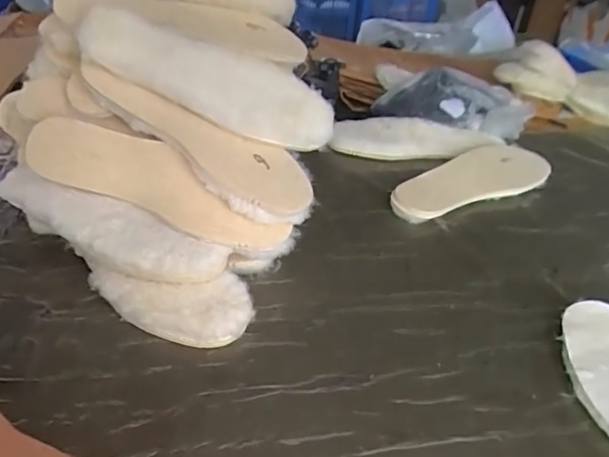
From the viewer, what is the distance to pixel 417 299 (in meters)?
0.493

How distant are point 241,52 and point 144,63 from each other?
0.366ft

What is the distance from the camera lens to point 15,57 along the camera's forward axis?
1067mm

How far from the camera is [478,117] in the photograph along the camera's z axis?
2.549 ft

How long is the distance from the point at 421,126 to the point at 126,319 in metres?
0.538

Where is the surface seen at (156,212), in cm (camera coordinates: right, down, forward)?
(-14.3, -1.5, 46.4)

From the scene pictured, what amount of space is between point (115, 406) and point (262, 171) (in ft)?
0.813

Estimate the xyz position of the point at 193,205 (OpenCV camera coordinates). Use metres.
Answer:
(-0.107, -0.022, 0.464)

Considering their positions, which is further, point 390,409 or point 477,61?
point 477,61

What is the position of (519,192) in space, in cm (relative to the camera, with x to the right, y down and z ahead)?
(29.8, -5.0, 66.6)

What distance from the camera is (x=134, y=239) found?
44.8 cm

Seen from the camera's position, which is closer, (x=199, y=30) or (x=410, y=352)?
(x=410, y=352)

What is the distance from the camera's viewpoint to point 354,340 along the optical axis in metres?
0.439

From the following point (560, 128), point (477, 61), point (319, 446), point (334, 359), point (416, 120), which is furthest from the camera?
point (477, 61)

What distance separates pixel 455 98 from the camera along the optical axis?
2.614ft

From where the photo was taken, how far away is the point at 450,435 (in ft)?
1.222

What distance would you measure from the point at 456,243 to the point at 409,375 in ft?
0.698

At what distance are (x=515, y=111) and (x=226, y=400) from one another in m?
0.646

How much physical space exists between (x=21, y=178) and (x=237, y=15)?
29.9 cm

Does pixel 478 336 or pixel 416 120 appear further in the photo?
pixel 416 120

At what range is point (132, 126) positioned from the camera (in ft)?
1.642

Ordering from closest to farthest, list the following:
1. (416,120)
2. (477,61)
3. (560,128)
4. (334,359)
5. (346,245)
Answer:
(334,359) → (346,245) → (416,120) → (560,128) → (477,61)

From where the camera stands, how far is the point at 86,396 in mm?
367
